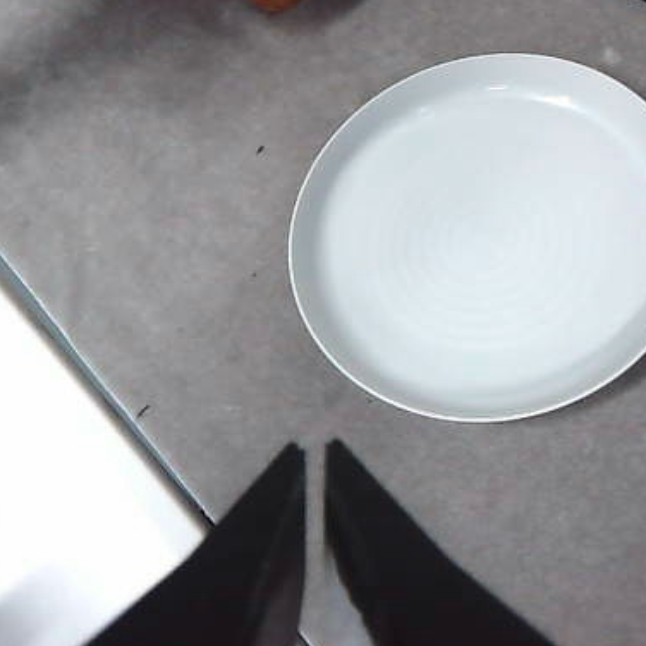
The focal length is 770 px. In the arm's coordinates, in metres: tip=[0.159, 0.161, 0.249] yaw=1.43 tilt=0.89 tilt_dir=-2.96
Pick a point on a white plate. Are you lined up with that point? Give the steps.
White plate: pixel (493, 227)
Where the gripper would land if lowered vertically: (512, 589)
Offset right in the picture ≈ 0.011 m (measured parallel to the ground, though from here the point appears left of the landing spot)
Offset up in the picture ≈ 0.159 m
Picture right, in the arm's axes = (cos(yaw), sin(yaw)) = (cos(1.43), sin(1.43)) = (0.140, 0.990)
Picture up, in the arm's axes = (-sin(yaw), cos(yaw)) = (-0.990, 0.140)
Move = offset right * picture right + offset up * picture up = 0.011 * (0.140, 0.990) + 0.159 * (-0.990, 0.140) = (-0.156, 0.033) m
New position = tip + move = (0.159, 0.161) + (-0.156, 0.033) = (0.003, 0.194) m
Distance to move = sqrt((-0.156)^2 + 0.033^2) = 0.159 m
Lined up (within 0.02 m)? 0.159 >= 0.02, so no
